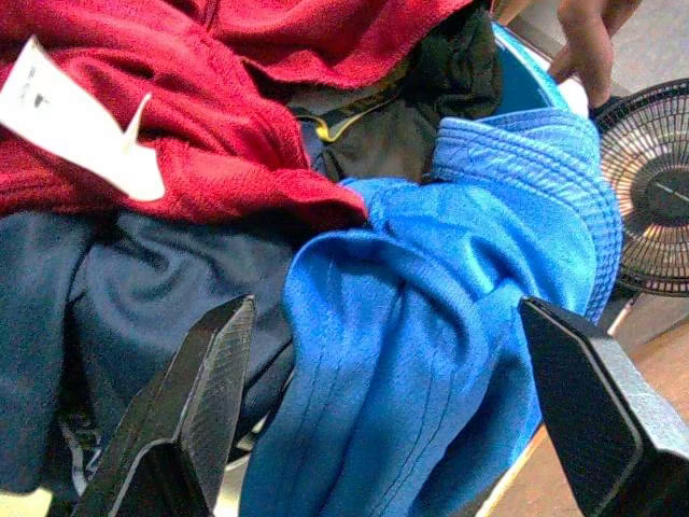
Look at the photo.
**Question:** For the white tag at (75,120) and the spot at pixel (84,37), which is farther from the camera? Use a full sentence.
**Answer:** Between the spot at pixel (84,37) and the white tag at (75,120), the one that lies farther from the camera is the spot at pixel (84,37).

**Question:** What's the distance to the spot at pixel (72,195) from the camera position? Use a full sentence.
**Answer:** The image puts the spot at pixel (72,195) at a depth of 12.5 centimetres.

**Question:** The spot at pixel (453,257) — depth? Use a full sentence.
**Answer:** In camera coordinates, the spot at pixel (453,257) has a depth of 13.0 centimetres.

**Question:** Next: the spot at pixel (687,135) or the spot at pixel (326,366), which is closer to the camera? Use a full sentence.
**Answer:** For the spot at pixel (687,135) versus the spot at pixel (326,366), closer to the camera is the spot at pixel (326,366).

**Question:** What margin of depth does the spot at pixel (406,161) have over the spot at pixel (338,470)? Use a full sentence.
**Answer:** The distance from the camera to the spot at pixel (406,161) exceeds that to the spot at pixel (338,470) by 17.0 centimetres.

